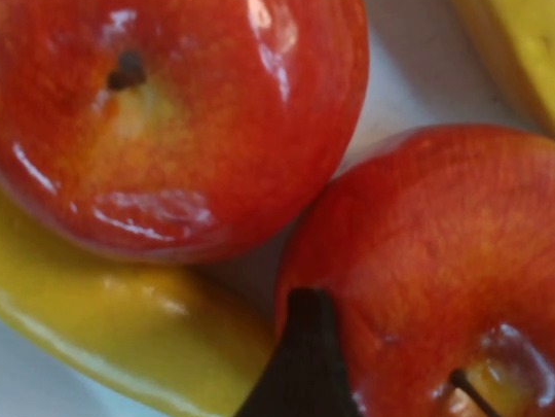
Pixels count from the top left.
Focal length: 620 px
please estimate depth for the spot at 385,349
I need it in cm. 11.1 centimeters
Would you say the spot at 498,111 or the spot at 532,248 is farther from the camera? the spot at 498,111
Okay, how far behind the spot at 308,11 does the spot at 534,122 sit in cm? 5.3 centimeters
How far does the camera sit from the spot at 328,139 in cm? 11.1 centimeters
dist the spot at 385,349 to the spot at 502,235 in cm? 2.9 centimeters
